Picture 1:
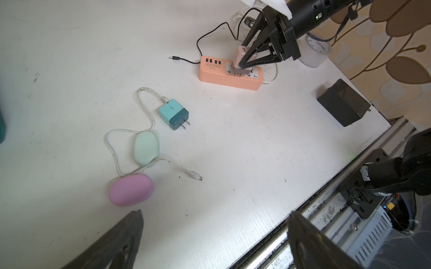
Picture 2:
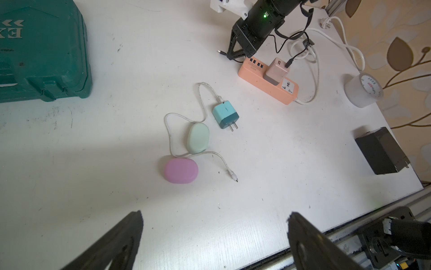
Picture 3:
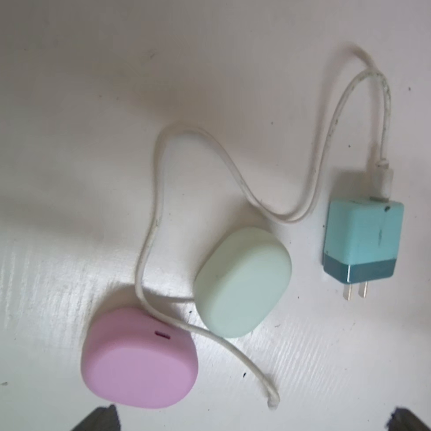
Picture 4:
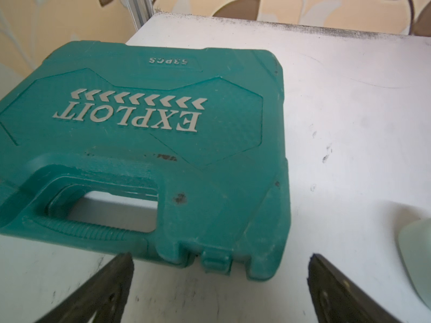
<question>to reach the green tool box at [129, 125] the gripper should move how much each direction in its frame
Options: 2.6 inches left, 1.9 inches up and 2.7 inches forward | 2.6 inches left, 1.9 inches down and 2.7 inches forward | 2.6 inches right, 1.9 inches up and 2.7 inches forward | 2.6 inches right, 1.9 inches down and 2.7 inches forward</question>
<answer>2.6 inches left, 1.9 inches up and 2.7 inches forward</answer>
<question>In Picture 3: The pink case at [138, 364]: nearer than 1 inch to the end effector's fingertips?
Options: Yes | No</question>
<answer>No</answer>
